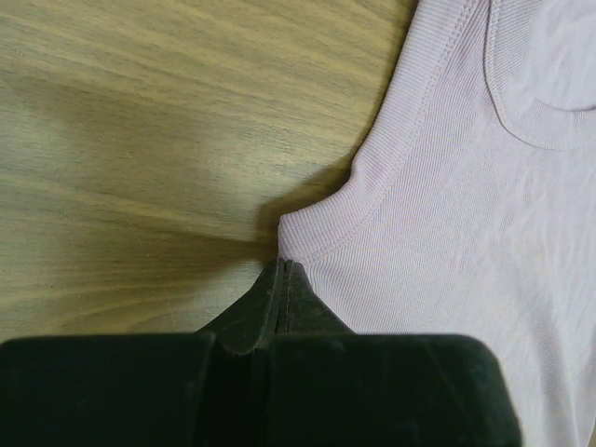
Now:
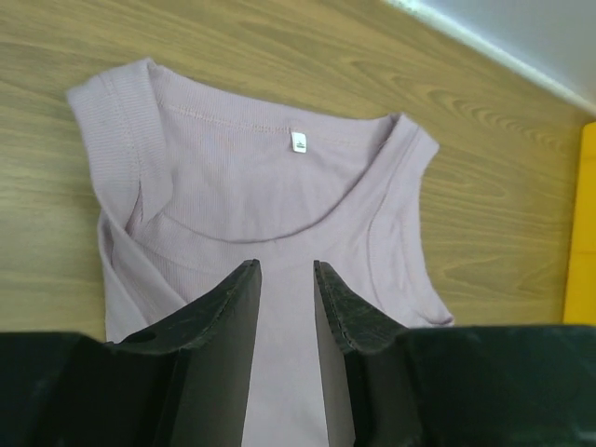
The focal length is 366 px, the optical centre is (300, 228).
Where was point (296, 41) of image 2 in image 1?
out of view
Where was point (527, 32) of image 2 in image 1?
out of view
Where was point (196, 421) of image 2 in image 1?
on the gripper
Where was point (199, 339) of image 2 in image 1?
on the gripper
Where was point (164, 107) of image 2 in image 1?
out of view
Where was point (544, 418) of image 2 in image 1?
on the gripper
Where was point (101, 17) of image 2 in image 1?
out of view
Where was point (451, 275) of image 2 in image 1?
out of view
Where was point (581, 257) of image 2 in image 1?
out of view
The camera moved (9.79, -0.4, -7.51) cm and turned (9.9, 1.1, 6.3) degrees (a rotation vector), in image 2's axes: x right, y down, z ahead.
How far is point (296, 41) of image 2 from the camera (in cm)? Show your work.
Same point in image 1: out of view, so can't triangulate
Estimated depth ≈ 27.9 cm
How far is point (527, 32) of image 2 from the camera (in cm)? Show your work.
Same point in image 1: out of view, so can't triangulate
Estimated depth ≈ 36.7 cm
